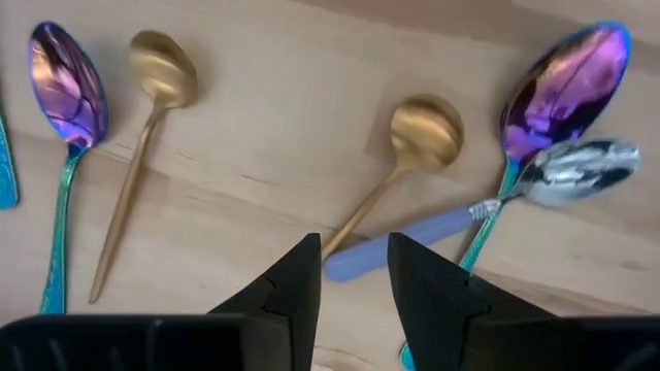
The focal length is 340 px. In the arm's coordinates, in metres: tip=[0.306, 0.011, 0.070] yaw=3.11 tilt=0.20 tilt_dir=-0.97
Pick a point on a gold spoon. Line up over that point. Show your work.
Gold spoon: at (425, 130)
Where the gripper would land: (364, 191)
Gap right in the image ≈ 0.031 m
Gap up in the image ≈ 0.034 m
Image right, in the arm's axes = (cos(yaw), sin(yaw)) = (cos(3.11), sin(3.11)) = (-1.000, 0.032)
Image up, in the arm's axes = (-sin(yaw), cos(yaw)) = (-0.032, -1.000)
Move = gap right × image right + gap up × image up = 0.031 × (-1.000, 0.032) + 0.034 × (-0.032, -1.000) = (-0.032, -0.033) m
Target = tip + move = (0.306, 0.011) + (-0.032, -0.033) = (0.274, -0.022) m
Distance to move = √((-0.032)² + (-0.033)²) = 0.046 m
Lined up before moving (within 0.02 m)? 0.046 ≥ 0.02, so no
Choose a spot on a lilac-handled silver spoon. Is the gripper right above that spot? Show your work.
Lilac-handled silver spoon: at (578, 169)
Where the gripper would land: (364, 191)
Gap right in the image ≈ 0.103 m
Gap up in the image ≈ 0.016 m
Image right, in the arm's axes = (cos(yaw), sin(yaw)) = (cos(3.11), sin(3.11)) = (-1.000, 0.032)
Image up, in the arm's axes = (-sin(yaw), cos(yaw)) = (-0.032, -1.000)
Move = gap right × image right + gap up × image up = 0.103 × (-1.000, 0.032) + 0.016 × (-0.032, -1.000) = (-0.104, -0.013) m
Target = tip + move = (0.306, 0.011) + (-0.104, -0.013) = (0.202, -0.002) m
Distance to move = √((-0.104)² + (-0.013)²) = 0.105 m
Lined up (within 0.02 m)? 0.105 ≥ 0.02, so no
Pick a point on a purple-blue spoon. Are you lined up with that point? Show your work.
Purple-blue spoon: at (567, 88)
Where the gripper would land: (364, 191)
Gap right in the image ≈ 0.091 m
Gap up in the image ≈ 0.053 m
Image right, in the arm's axes = (cos(yaw), sin(yaw)) = (cos(3.11), sin(3.11)) = (-1.000, 0.032)
Image up, in the arm's axes = (-sin(yaw), cos(yaw)) = (-0.032, -1.000)
Move = gap right × image right + gap up × image up = 0.091 × (-1.000, 0.032) + 0.053 × (-0.032, -1.000) = (-0.093, -0.050) m
Target = tip + move = (0.306, 0.011) + (-0.093, -0.050) = (0.213, -0.039) m
Distance to move = √((-0.093)² + (-0.050)²) = 0.106 m
Lined up (within 0.02 m)? 0.106 ≥ 0.02, so no
